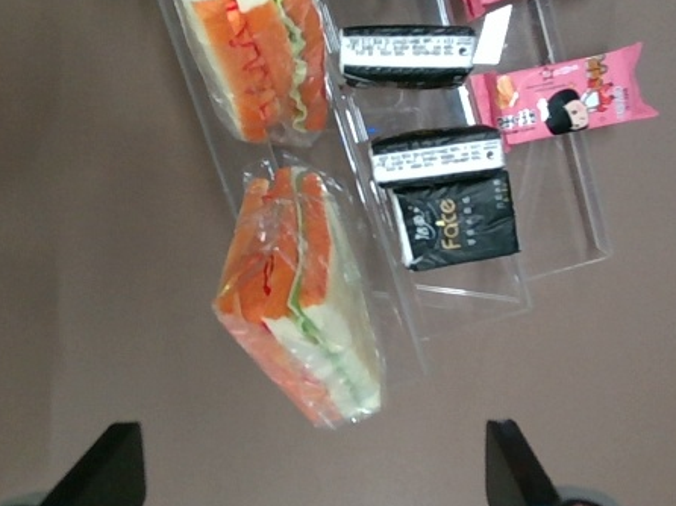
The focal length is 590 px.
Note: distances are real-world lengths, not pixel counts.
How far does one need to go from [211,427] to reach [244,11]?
40.7 cm

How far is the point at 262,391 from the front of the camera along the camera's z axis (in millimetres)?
512

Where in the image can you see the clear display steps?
(553, 188)

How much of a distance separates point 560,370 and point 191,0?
0.425m

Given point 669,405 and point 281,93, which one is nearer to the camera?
point 281,93

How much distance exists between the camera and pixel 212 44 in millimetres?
213

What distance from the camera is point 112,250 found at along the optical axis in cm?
49.1

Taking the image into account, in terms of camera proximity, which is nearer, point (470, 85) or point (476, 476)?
point (470, 85)

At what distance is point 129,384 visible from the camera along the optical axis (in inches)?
20.35

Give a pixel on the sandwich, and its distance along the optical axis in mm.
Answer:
(296, 291), 232 mm

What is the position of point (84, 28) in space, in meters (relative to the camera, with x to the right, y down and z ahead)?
(-0.198, -0.176, 0.452)

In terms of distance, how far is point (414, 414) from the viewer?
1.674 feet

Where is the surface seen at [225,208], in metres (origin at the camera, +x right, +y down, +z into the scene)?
(-0.092, -0.037, 0.478)

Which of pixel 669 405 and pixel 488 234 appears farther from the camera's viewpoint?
pixel 669 405

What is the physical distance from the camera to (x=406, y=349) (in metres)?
0.498

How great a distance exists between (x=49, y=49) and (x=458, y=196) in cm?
34.3

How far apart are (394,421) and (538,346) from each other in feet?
0.458

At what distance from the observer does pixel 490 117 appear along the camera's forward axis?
0.401 m

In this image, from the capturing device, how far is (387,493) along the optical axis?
20.80 inches
